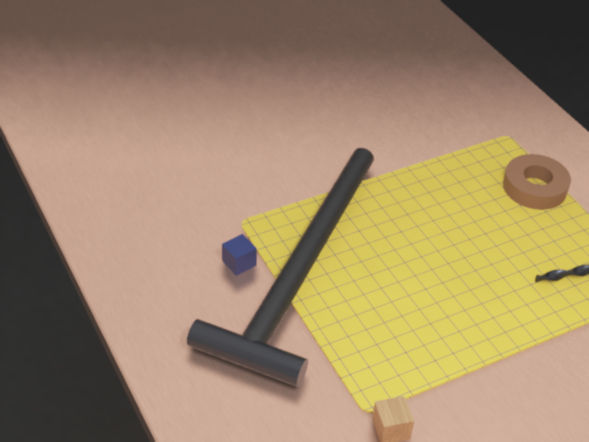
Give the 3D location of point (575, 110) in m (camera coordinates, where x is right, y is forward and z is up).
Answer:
(0.685, 2.422, 0.268)

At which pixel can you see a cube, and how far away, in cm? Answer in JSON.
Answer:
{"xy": [393, 419], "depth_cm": 84.3}

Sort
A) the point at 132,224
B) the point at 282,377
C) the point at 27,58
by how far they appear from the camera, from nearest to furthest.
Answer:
the point at 282,377, the point at 132,224, the point at 27,58

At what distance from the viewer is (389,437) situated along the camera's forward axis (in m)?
0.852

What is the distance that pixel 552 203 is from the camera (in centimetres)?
106.9

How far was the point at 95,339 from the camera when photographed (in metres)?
1.864

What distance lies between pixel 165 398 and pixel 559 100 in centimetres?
180.2

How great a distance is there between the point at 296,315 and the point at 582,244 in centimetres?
31.5

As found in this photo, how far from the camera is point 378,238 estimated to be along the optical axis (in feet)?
3.385

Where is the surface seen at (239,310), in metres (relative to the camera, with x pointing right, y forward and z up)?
(-0.053, 0.958, -0.086)

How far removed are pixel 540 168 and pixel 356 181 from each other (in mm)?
208

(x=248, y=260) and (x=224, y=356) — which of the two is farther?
(x=248, y=260)

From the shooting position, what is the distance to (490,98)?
3.993ft

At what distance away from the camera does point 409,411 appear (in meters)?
0.850

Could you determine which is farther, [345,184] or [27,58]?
[27,58]

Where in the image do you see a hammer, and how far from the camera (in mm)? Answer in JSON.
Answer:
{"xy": [284, 289], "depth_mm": 947}

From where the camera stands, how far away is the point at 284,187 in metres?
1.087

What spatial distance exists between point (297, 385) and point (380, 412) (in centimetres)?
8.3

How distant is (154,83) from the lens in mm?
1213
